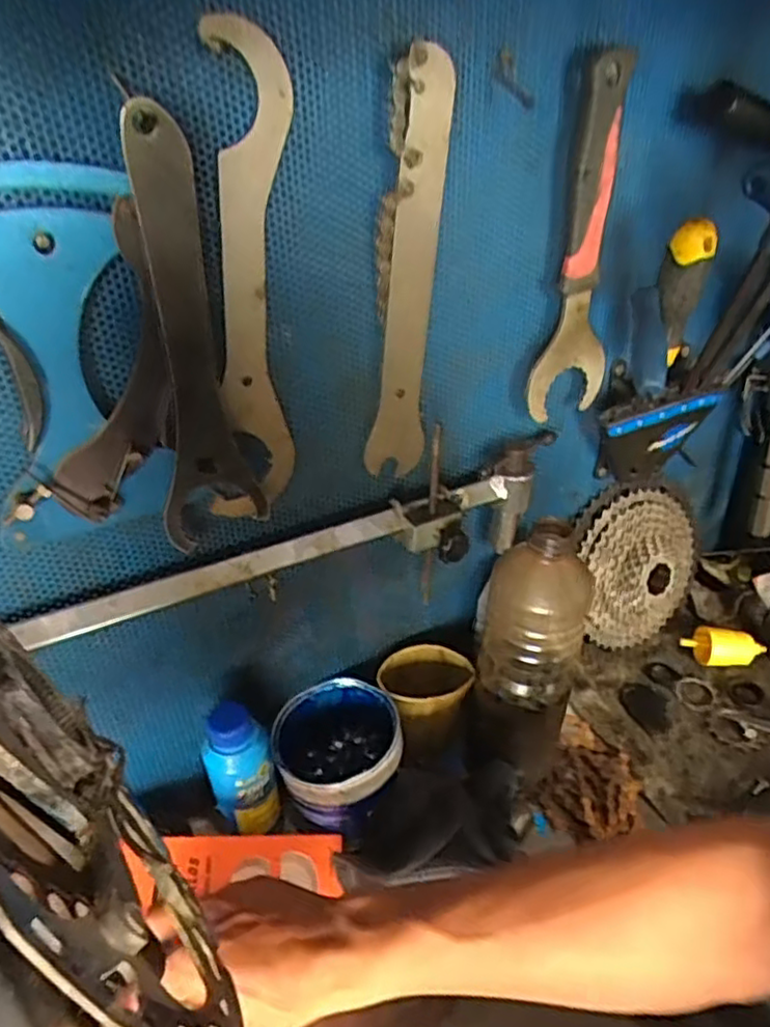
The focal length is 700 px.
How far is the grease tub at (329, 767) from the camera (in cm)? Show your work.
Edge pixels: (347, 677), (347, 838)
True size across the line of sight ≈ 13.3 cm
Apparent size = 838 - 677 = 161 px
Depth = focal length · true size / apparent size = 700 · 13.3 / 161 = 57.8 cm
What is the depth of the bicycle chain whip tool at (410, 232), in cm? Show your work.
Edge pixels: (430, 42), (396, 476)
True size across the line of sight ≈ 28.3 cm
Apparent size = √((430 - 396)² + (476 - 42)²) = 435 px
Depth = focal length · true size / apparent size = 700 · 28.3 / 435 = 45.5 cm
